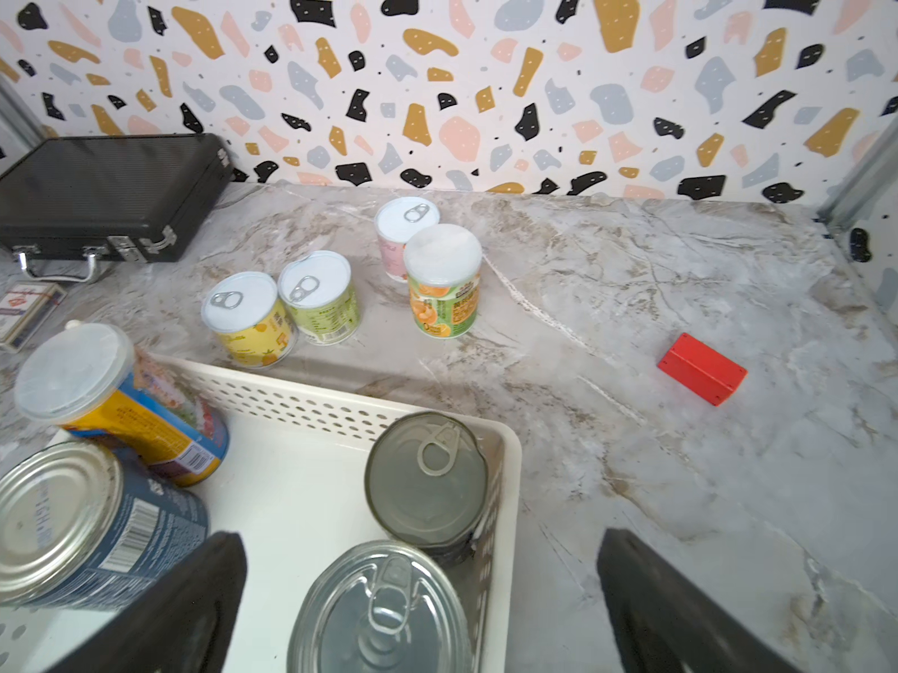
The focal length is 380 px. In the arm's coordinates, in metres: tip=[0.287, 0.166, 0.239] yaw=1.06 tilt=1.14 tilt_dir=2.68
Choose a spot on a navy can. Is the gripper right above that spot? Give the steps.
Navy can: pixel (383, 612)
Where the gripper would land: (450, 602)
Offset right in the picture ≈ -0.033 m
Offset up in the picture ≈ -0.004 m
Picture right, in the arm's axes = (cos(yaw), sin(yaw)) = (cos(1.06), sin(1.06)) = (0.489, 0.872)
Picture up, in the arm's axes = (-sin(yaw), cos(yaw)) = (-0.872, 0.489)
Move = offset right * picture right + offset up * picture up = -0.033 * (0.489, 0.872) + (-0.004) * (-0.872, 0.489) = (-0.013, -0.031) m
Target = tip + move = (0.287, 0.166) + (-0.013, -0.031) = (0.274, 0.135) m
Distance to move = sqrt((-0.013)^2 + (-0.031)^2) = 0.034 m
Lined up (within 0.02 m)? 0.034 >= 0.02, so no
